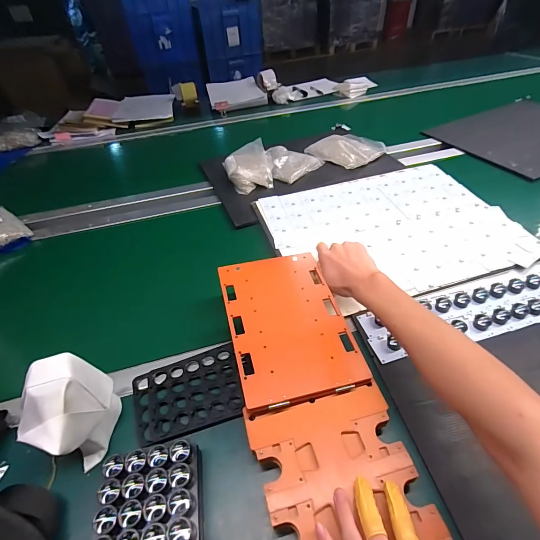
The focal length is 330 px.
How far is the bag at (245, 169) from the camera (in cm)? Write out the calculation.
Opposite edges: (247, 143), (270, 188)
True size ≈ 13.3 cm
Size in pixels = √((270 − 247)² + (188 − 143)²) = 51 px
Depth = focal length × true size / size in pixels = 330 × 13.3 / 51 = 86.1 cm
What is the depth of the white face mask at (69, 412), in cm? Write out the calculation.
Opposite edges: (23, 385), (115, 427)
True size ≈ 11.8 cm
Size in pixels = √((115 − 23)² + (427 − 385)²) = 101 px
Depth = focal length × true size / size in pixels = 330 × 11.8 / 101 = 38.6 cm
